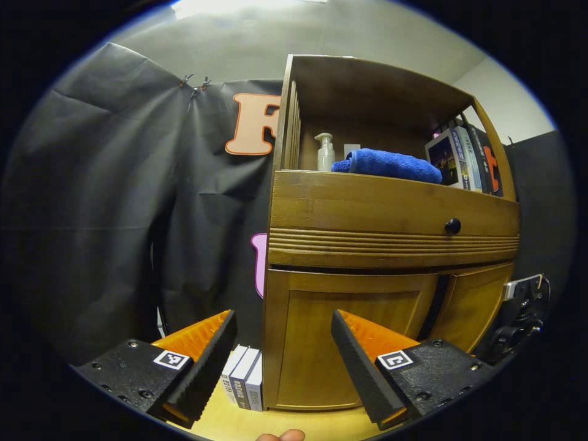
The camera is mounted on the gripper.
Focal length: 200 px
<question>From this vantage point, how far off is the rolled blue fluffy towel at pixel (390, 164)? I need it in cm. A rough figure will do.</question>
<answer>Roughly 28 cm.</answer>
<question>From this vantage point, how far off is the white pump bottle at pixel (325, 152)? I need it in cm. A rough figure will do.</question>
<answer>Roughly 50 cm.</answer>
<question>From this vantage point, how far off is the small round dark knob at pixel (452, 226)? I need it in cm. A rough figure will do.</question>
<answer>Roughly 23 cm.</answer>
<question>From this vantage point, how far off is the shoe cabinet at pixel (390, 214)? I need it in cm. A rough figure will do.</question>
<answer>Roughly 25 cm.</answer>
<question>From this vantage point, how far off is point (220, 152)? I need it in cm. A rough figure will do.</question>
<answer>Roughly 63 cm.</answer>
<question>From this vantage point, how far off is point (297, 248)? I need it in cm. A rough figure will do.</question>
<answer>Roughly 26 cm.</answer>
